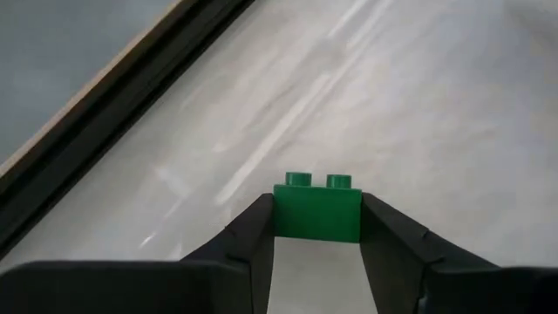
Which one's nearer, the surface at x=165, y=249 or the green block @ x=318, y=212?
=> the green block @ x=318, y=212
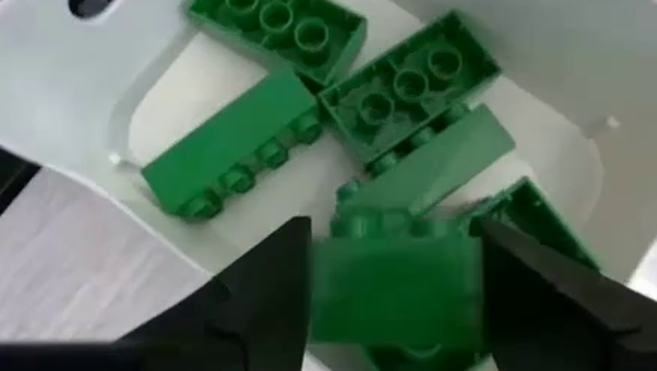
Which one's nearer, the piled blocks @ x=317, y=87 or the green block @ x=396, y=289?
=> the green block
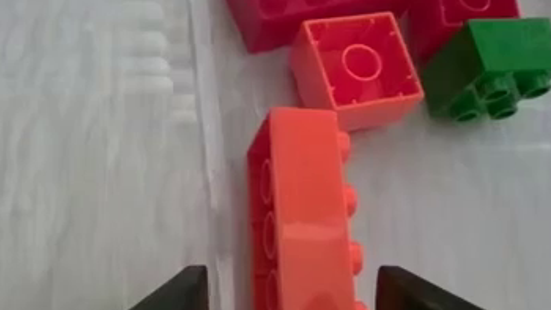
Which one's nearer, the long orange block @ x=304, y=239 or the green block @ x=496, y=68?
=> the long orange block
